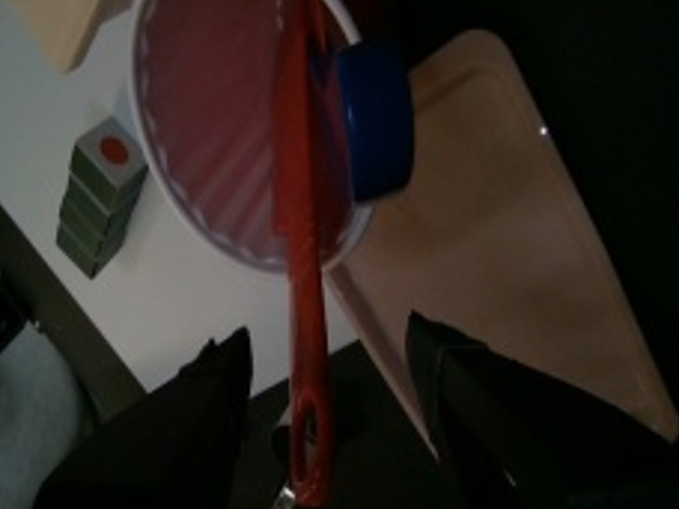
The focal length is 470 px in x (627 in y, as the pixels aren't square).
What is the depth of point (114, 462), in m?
0.079
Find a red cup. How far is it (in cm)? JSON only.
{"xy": [221, 75], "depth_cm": 21.8}
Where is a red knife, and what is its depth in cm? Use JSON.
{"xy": [311, 257], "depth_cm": 15.7}
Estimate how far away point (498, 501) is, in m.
0.110
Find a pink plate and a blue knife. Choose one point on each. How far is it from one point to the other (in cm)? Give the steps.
Pink plate: at (504, 180), depth ≈ 25.1 cm
Blue knife: at (373, 108), depth ≈ 9.5 cm
Difference in the image plane ≈ 9.5 cm
Depth difference = 25.1 − 9.5 = 15.6 cm
Total distance = √(difference in the image plane² + depth difference²) = √(9.5² + 15.6²) = 18.3 cm
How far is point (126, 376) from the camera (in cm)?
50.2
